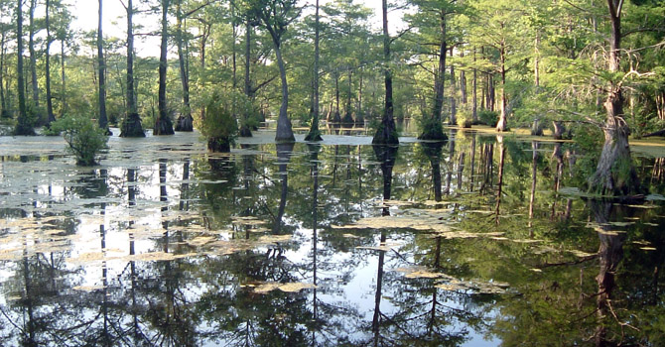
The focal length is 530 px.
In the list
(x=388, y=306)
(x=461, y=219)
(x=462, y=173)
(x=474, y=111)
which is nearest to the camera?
(x=388, y=306)

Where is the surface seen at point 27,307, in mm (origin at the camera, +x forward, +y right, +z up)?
(4246, -2453, -1081)

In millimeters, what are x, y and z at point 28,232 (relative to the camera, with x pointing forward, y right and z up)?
(6523, -3756, -729)

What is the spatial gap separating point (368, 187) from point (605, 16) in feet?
19.3

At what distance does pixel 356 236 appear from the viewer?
6777 millimetres

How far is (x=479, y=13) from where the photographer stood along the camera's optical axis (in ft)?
110

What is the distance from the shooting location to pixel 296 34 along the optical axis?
31.7 metres

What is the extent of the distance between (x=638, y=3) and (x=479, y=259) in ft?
31.3

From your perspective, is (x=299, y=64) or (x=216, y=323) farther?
(x=299, y=64)

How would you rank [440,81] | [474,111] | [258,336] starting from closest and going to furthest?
[258,336]
[440,81]
[474,111]

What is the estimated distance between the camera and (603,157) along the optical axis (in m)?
9.76

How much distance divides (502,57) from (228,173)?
26851 millimetres

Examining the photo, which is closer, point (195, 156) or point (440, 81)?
point (195, 156)

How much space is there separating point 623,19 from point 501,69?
24.4m

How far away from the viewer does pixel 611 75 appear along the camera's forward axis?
8.98 meters

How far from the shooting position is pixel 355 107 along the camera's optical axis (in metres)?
67.3

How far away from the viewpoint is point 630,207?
8953 mm

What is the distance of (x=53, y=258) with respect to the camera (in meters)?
5.52

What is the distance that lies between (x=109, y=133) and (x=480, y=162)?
800 inches

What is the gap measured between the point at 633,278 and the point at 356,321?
3.00 meters

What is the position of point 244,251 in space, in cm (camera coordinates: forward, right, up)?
(595, -99, -88)

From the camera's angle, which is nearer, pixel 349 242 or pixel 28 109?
pixel 349 242

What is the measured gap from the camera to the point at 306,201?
9281 millimetres
